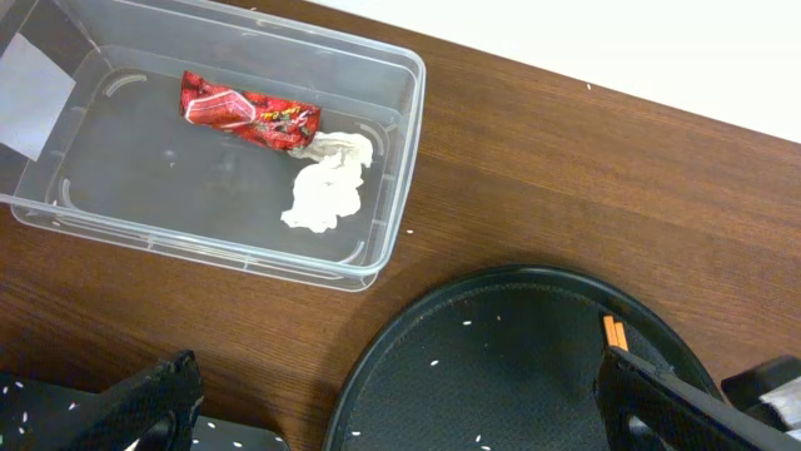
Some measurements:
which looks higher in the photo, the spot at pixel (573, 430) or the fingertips The fingertips.
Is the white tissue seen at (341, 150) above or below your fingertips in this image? Above.
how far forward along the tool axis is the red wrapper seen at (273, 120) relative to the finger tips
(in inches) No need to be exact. 12
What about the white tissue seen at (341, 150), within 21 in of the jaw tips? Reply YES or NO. YES.
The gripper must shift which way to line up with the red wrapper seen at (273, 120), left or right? left
